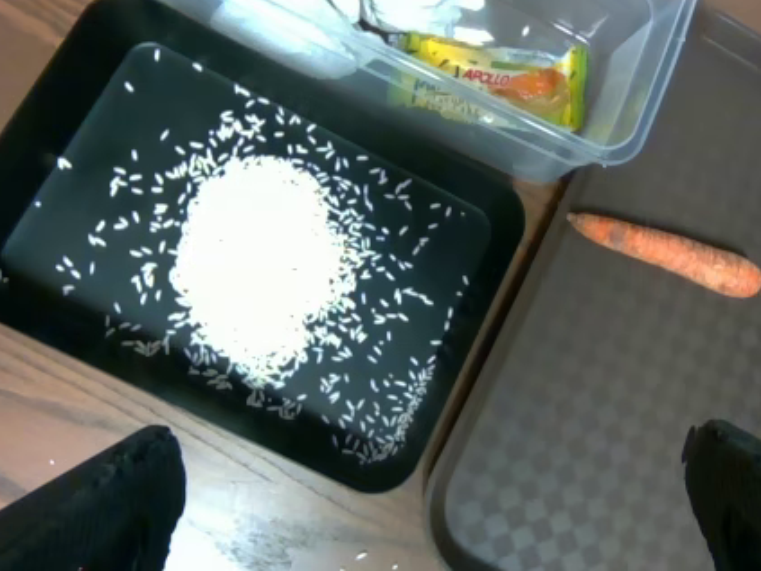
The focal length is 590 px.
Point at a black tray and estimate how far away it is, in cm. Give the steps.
Position in the image: (144, 76)
Edges: (7, 128), (469, 347)
Apparent span = √((469 − 7)² + (347 − 128)²) = 511 px
True span ≈ 27.8 cm
Distance from the camera = focal length × true span / apparent span = 590 × 27.8 / 511 = 32.1 cm
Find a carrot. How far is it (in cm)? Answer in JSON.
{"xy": [707, 265], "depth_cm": 38.1}
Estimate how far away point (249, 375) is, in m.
0.336
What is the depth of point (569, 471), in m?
0.359
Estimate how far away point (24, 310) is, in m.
0.322
